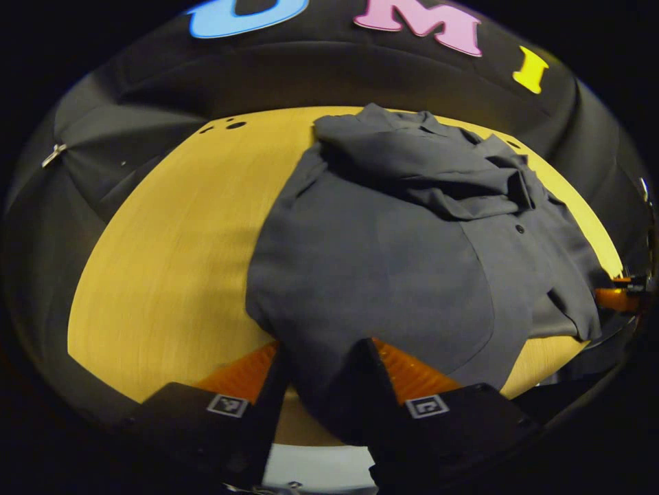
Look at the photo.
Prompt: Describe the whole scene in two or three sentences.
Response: A crumpled dark grey garment lies on a yellowish wooden tabletop, with two orange-tipped gripper fingers reaching in from the bottom. Dark fabric surrounds the table, and large colourful letters are visible at the top. Another orange-tipped piece shows at the right edge.

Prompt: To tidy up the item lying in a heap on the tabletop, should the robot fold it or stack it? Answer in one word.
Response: Fold

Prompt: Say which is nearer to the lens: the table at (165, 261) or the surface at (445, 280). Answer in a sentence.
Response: When the table at (165, 261) and the surface at (445, 280) are compared by distance to the camera, the closer is the surface at (445, 280).

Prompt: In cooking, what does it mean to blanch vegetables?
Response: Boil briefly, then cool quickly

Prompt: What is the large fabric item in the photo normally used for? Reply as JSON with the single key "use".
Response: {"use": "wearing as clothing"}

